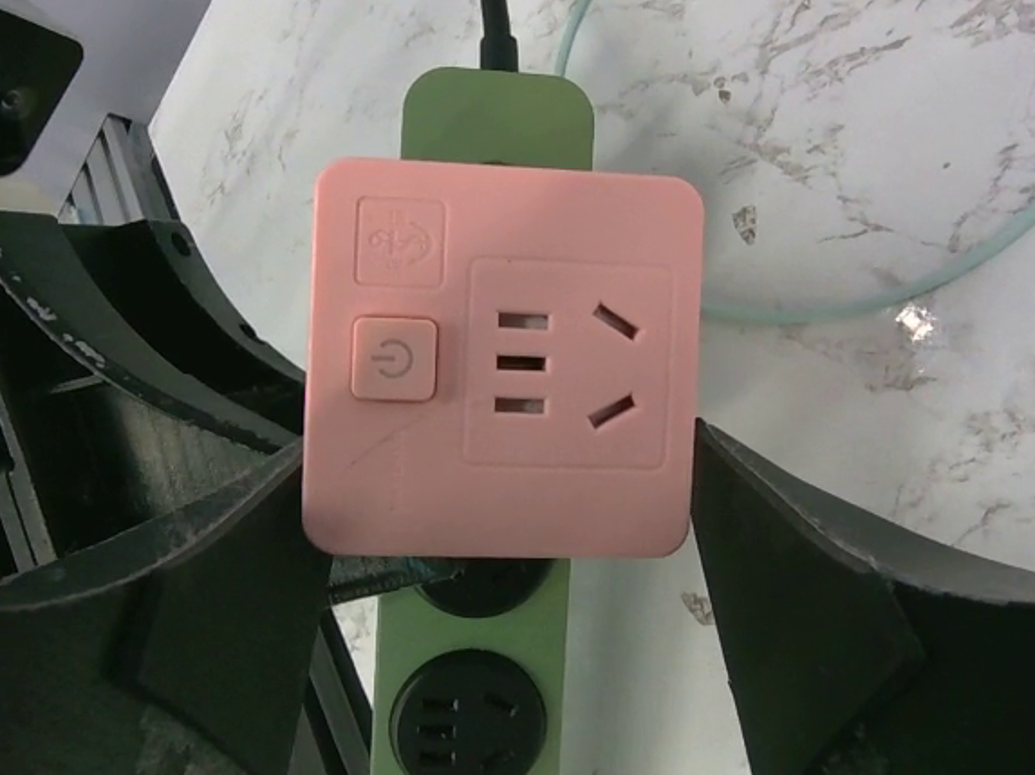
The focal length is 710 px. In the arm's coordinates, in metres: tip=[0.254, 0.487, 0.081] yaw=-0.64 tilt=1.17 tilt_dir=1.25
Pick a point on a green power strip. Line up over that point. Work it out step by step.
Green power strip: at (492, 116)
Going straight down, the gripper lands at: (660, 451)
Error right in the picture ≈ -0.003 m
Error up in the picture ≈ 0.074 m
Picture right, in the arm's axes = (cos(yaw), sin(yaw)) = (cos(-0.64), sin(-0.64)) = (0.802, -0.597)
Picture up, in the arm's axes = (-sin(yaw), cos(yaw)) = (0.597, 0.802)
Move = error right × picture right + error up × picture up = -0.003 × (0.802, -0.597) + 0.074 × (0.597, 0.802) = (0.042, 0.061) m
Goal = tip + move = (0.254, 0.487) + (0.042, 0.061) = (0.296, 0.548) m
Length of the move = √(0.042² + 0.061²) = 0.074 m
Already lined up (within 0.02 m)? 0.074 ≥ 0.02, so no
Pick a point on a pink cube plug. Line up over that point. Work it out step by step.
Pink cube plug: at (501, 360)
Going straight down, the gripper lands at: (660, 451)
Error right in the picture ≈ 0.024 m, after correcting for the viewing angle (in raw pixels, the point is left of the landing spot)
Error up in the picture ≈ 0.009 m
Picture right, in the arm's axes = (cos(yaw), sin(yaw)) = (cos(-0.64), sin(-0.64)) = (0.802, -0.597)
Picture up, in the arm's axes = (-sin(yaw), cos(yaw)) = (0.597, 0.802)
Move = error right × picture right + error up × picture up = 0.024 × (0.802, -0.597) + 0.009 × (0.597, 0.802) = (0.025, -0.007) m
Goal = tip + move = (0.254, 0.487) + (0.025, -0.007) = (0.279, 0.480) m
Length of the move = √(0.025² + (-0.007)²) = 0.026 m
Already lined up (within 0.02 m)? 0.026 ≥ 0.02, so no
